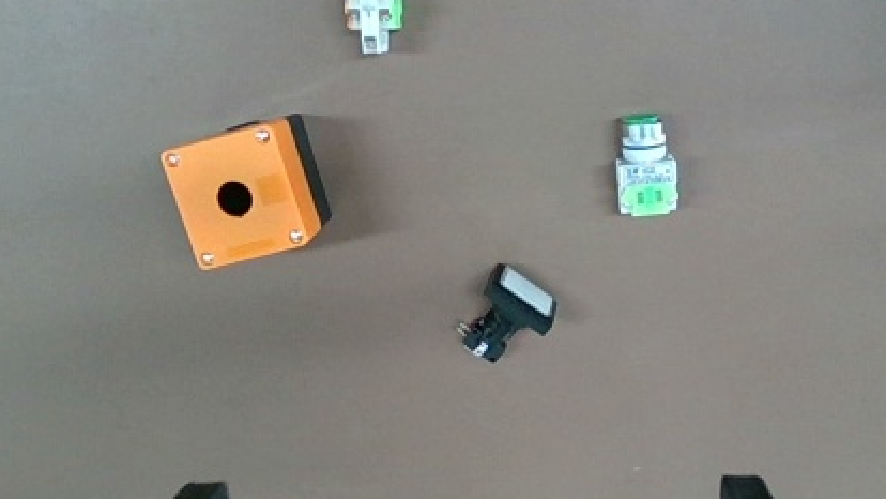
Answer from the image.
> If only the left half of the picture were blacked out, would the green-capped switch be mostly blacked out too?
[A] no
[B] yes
A
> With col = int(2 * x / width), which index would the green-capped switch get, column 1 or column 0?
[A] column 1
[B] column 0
A
